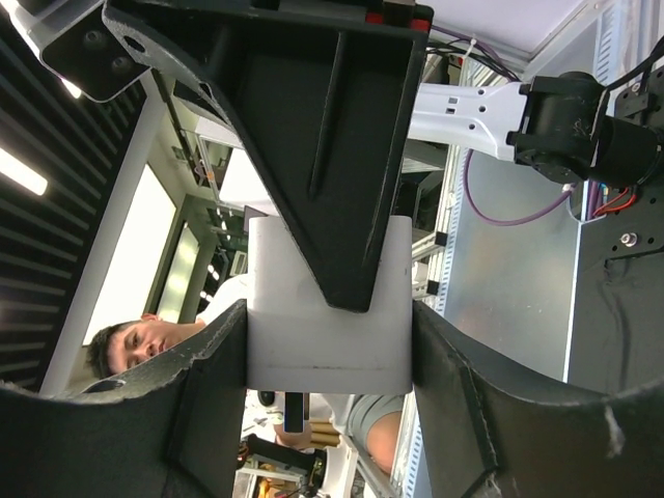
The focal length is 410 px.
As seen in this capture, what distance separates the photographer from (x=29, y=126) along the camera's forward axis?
2772 mm

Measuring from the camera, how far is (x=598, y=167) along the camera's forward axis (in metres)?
0.392

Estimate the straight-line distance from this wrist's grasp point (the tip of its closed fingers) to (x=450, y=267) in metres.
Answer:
0.695

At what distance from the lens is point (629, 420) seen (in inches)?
1.58

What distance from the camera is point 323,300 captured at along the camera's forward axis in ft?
0.412

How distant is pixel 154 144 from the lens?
417.4cm

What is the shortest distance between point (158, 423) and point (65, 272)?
13.606 ft

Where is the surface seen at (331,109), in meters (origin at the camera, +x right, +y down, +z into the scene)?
(-0.001, -0.041, 0.116)

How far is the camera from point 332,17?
0.114m

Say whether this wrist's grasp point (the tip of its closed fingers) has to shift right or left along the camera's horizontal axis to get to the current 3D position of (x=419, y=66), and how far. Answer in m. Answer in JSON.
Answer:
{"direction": "right", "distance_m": 0.025}

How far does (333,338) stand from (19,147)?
3454mm

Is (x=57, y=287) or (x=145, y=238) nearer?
(x=57, y=287)

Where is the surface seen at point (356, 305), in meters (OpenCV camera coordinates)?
(0.006, 0.015, 0.120)

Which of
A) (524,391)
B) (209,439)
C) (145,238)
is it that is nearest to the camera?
(524,391)

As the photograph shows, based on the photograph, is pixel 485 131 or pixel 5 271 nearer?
pixel 485 131

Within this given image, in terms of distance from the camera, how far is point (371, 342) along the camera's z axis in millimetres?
125

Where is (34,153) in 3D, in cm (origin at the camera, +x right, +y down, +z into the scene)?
(-214.8, -71.6, 286.1)

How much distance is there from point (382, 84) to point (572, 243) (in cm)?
46.0

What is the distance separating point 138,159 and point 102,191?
1.462ft

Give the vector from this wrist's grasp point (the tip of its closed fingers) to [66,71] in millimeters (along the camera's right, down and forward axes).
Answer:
(-107, -93, 13)

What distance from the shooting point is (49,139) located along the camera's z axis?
9.739 ft

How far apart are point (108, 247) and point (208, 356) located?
419.3cm

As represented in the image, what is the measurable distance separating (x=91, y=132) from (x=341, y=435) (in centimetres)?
338.6

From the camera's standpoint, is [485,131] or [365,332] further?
[485,131]

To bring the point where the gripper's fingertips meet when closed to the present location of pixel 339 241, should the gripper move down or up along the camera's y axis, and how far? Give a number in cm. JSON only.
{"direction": "up", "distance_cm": 2.3}

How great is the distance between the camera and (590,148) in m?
0.357

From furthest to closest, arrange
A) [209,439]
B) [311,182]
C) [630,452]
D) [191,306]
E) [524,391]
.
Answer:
[191,306] → [311,182] → [209,439] → [524,391] → [630,452]
